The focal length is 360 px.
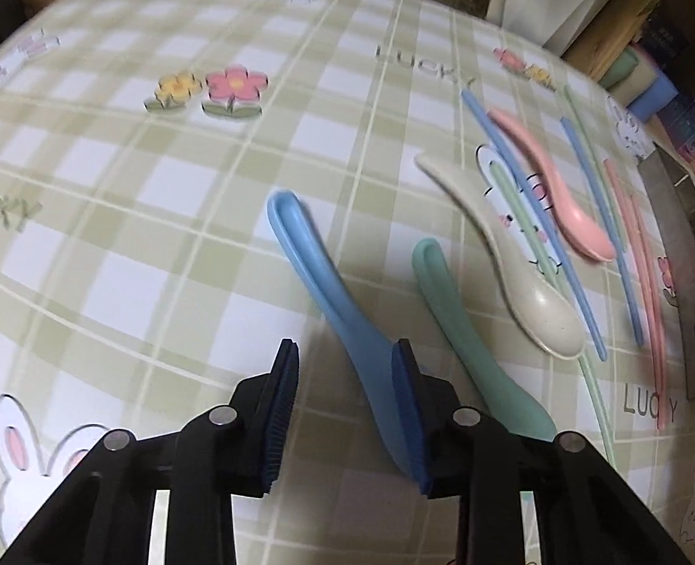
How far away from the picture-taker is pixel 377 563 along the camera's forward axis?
0.401 ft

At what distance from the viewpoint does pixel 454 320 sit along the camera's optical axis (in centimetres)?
17.3

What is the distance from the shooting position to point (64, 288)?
133 mm

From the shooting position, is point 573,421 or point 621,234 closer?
point 573,421

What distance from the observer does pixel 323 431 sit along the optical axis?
5.56 inches

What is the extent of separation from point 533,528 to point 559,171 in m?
0.259

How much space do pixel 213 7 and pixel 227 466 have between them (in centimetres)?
35.0

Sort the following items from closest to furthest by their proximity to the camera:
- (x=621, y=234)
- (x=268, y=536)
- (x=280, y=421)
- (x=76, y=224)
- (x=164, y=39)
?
(x=280, y=421) < (x=268, y=536) < (x=76, y=224) < (x=164, y=39) < (x=621, y=234)

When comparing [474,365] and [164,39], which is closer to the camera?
[474,365]

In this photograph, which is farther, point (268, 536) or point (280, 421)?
point (268, 536)

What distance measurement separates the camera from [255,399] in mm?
81

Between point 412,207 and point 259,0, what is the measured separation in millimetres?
262

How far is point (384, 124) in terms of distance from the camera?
0.218 metres

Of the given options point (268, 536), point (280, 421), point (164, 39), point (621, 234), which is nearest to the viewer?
point (280, 421)

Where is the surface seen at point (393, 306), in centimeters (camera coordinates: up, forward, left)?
(-1.2, 17.0, -2.2)

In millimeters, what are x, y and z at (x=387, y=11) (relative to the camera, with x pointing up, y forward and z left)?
(279, 295, -43)

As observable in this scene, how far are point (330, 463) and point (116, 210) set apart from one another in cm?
15.7

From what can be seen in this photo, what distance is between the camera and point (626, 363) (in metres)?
0.193

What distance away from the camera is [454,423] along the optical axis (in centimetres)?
7.7

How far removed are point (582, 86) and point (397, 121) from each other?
1.026ft

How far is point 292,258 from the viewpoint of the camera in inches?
6.50

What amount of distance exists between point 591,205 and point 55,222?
37.2 cm

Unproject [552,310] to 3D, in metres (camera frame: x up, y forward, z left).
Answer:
(-0.018, 0.181, -0.116)
